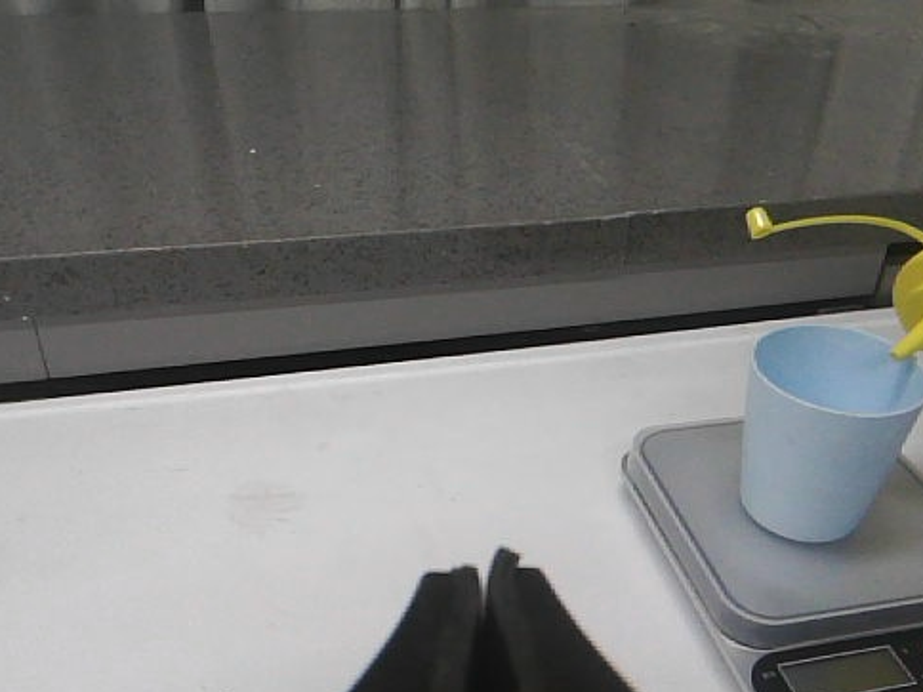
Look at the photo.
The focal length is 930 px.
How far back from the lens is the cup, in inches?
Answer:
16.3
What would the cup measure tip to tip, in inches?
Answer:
4.0
